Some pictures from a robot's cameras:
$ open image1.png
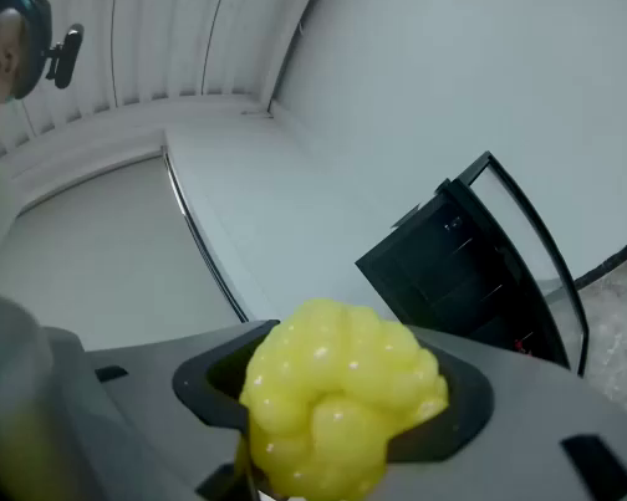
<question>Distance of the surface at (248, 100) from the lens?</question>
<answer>Close to 1402 millimeters.</answer>
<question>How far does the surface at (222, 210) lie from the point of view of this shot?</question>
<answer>I'd estimate 949 millimeters.</answer>
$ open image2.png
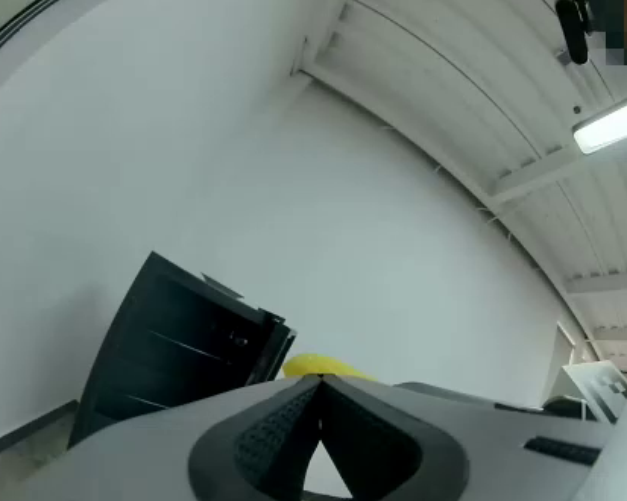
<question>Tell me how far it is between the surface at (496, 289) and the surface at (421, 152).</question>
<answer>That's roughly 1409 millimeters.</answer>
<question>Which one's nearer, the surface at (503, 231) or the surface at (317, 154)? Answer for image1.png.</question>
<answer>Pretty sure it's the surface at (503, 231).</answer>
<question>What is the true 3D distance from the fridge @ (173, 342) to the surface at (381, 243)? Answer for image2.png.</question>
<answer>Close to 1284 millimeters.</answer>
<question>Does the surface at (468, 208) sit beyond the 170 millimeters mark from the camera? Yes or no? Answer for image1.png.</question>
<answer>yes</answer>
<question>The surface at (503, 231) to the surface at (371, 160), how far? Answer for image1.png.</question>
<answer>Best guess: 1005 millimeters.</answer>
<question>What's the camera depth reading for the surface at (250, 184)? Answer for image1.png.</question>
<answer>It's 1098 millimeters away.</answer>
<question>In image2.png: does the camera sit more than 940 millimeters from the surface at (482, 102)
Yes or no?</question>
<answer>yes</answer>
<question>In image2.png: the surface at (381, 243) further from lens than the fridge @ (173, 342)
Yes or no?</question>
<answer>yes</answer>
